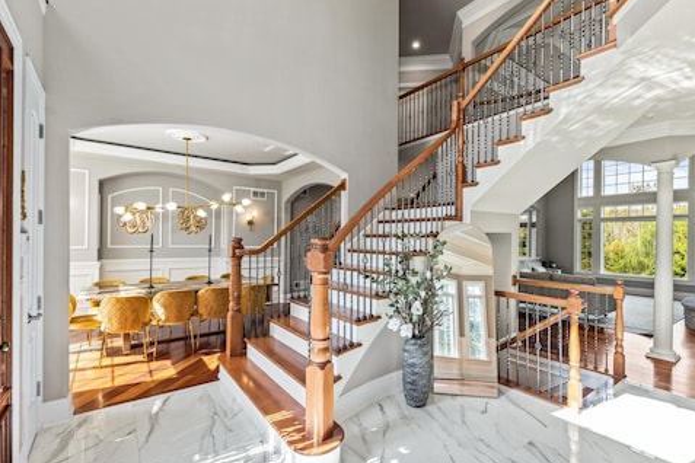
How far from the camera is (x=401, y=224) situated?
4.23 meters

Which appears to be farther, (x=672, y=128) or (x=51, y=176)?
(x=672, y=128)

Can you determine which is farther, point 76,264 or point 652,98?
point 76,264

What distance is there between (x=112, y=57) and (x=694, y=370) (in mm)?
6309

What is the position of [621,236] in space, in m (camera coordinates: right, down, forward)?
(6.89, 0.13, 9.14)

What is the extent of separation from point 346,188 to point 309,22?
1907mm

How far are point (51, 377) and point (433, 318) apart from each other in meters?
2.95

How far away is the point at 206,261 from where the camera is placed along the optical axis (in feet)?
27.6

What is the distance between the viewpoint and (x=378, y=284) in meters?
3.28

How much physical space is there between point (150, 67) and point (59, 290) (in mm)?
1943

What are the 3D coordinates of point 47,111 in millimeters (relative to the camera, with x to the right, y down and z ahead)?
(-2204, -891, 2980)

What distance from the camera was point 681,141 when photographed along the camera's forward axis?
417 cm

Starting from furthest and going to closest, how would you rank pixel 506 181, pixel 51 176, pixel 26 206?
pixel 506 181, pixel 51 176, pixel 26 206

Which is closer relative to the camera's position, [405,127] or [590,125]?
[590,125]

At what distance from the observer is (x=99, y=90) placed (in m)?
3.16

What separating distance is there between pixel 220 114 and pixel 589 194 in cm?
977

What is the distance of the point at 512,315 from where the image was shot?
5070mm

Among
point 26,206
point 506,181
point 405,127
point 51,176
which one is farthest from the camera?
point 405,127

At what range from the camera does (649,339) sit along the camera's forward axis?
5087 mm

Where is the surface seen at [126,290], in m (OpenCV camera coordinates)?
(-2.92, 0.78, 5.31)

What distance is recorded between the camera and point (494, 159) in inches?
140

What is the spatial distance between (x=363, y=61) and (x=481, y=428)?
4.23 meters

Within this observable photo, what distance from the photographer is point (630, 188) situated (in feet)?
29.7
